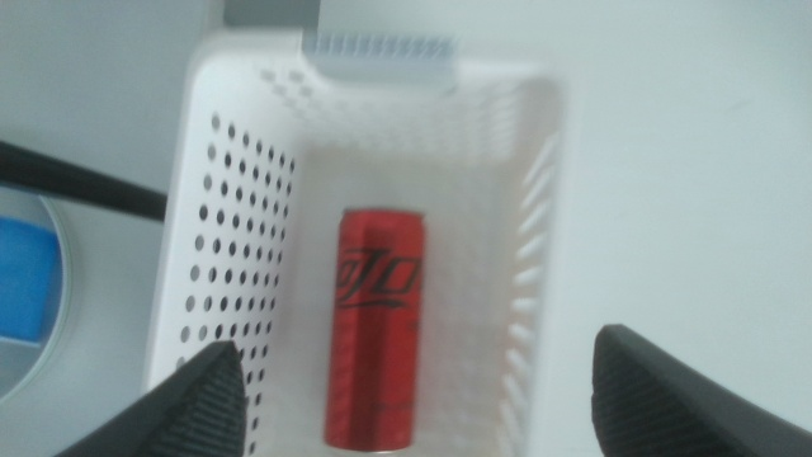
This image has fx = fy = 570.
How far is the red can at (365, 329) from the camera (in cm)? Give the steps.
True size ≈ 4.9 cm
Opposite edges: (333, 327), (419, 333)
Size in pixels = √((419 - 333)² + (333 - 327)²) = 86 px
Distance from the camera = focal length × true size / size in pixels = 570 × 4.9 / 86 = 32.5 cm
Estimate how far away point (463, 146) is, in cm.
34.3
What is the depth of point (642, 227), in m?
0.364
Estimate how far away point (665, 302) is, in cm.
35.6
